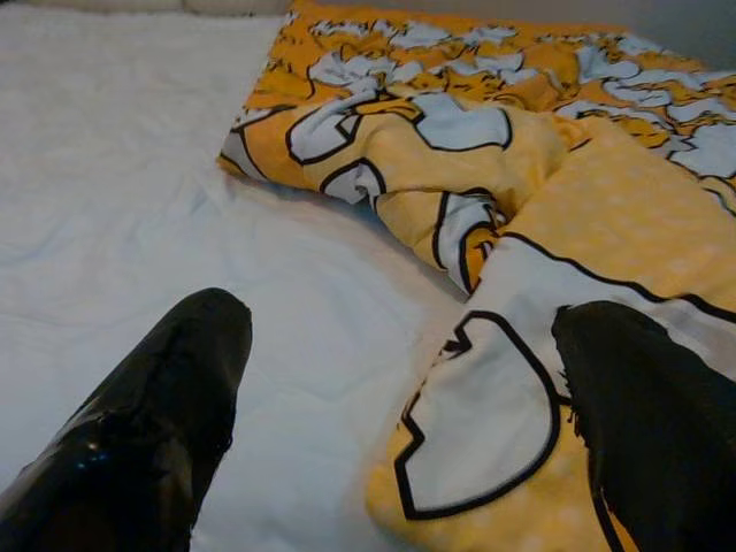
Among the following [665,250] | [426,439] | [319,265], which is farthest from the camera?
[319,265]

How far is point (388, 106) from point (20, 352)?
340 millimetres

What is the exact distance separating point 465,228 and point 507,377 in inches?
4.78

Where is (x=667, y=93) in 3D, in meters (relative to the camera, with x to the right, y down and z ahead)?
(0.497, -0.298, 0.764)

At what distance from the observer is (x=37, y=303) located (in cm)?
34.3

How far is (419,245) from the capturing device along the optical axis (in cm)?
36.2

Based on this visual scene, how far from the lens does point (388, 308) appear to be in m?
0.35

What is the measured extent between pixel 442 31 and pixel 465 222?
2.829 ft

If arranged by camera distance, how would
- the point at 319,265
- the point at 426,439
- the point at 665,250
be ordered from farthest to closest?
1. the point at 319,265
2. the point at 665,250
3. the point at 426,439

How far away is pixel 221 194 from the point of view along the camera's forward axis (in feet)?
1.51

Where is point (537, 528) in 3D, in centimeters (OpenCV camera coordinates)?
(8.8, 12.9, 23.8)

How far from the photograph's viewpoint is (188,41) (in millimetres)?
899

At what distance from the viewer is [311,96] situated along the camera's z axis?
2.217ft

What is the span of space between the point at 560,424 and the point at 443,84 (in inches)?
23.57

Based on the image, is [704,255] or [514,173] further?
[514,173]

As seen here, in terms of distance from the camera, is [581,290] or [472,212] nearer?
[581,290]

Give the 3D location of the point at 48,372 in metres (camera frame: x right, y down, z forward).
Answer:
(-0.204, 0.063, 0.301)

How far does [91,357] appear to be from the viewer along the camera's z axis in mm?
310

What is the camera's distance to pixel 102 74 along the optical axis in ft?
2.42

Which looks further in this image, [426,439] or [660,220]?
[660,220]

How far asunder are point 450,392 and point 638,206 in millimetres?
222

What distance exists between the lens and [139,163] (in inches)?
20.02

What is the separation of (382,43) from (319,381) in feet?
2.71
